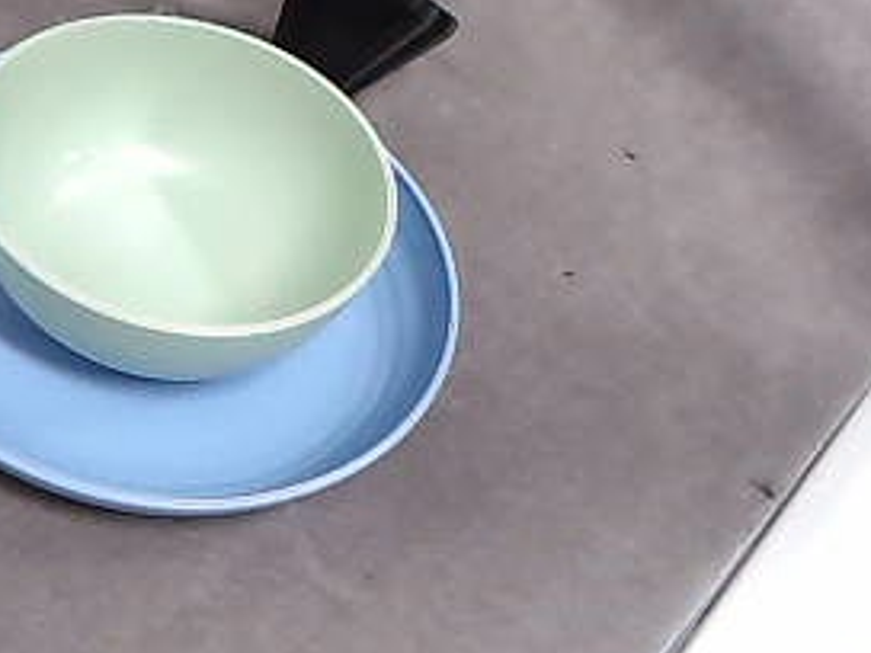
Q: Would you say the green bowl @ (180, 196) is wider than 0.22 meters? Reply YES or NO.
A: NO.
Q: Distance between the blue plate @ (100, 436) and the green bowl @ (180, 196) please
Round it. Tell me briefly.
A: About 0.11 meters, straight-line.
